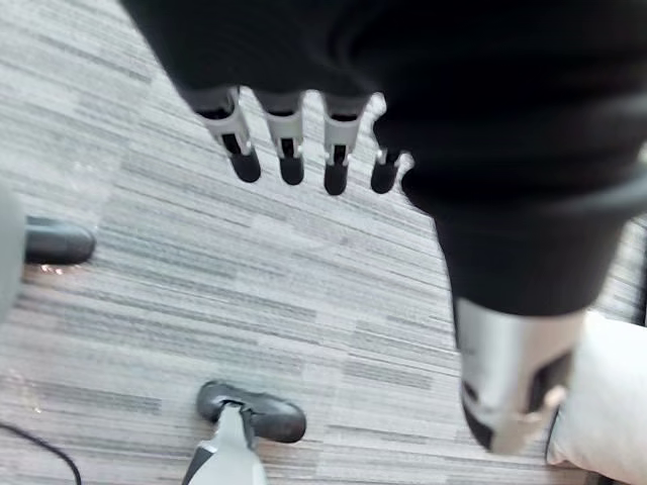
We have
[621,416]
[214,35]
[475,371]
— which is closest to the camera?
[214,35]

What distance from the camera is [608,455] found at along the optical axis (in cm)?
66.1

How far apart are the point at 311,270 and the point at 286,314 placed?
92 mm

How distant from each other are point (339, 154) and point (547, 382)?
0.456 ft

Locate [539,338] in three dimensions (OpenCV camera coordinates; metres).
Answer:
(0.054, 0.023, 0.080)

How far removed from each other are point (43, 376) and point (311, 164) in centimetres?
52.7

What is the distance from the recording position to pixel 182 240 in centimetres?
49.7

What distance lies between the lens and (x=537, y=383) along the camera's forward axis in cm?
8.9

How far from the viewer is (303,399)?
1.819ft

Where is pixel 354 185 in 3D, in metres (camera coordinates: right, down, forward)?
(0.044, -0.129, 0.590)

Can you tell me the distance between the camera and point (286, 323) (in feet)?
1.79

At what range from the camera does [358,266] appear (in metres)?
0.59

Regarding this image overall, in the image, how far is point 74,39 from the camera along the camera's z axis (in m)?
0.46

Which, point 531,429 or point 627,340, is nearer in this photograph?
point 531,429

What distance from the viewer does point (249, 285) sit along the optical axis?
0.53 m

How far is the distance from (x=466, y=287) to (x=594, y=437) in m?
0.91

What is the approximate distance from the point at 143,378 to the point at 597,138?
0.58 meters

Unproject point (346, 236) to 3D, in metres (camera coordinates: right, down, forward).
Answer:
(0.028, -0.029, 0.584)

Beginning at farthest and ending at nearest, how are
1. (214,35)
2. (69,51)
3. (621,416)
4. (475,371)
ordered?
(621,416), (69,51), (475,371), (214,35)

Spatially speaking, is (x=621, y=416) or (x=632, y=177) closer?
(x=632, y=177)

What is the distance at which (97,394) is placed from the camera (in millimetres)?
456

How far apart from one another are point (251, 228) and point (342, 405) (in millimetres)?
370

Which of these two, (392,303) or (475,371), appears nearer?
(475,371)
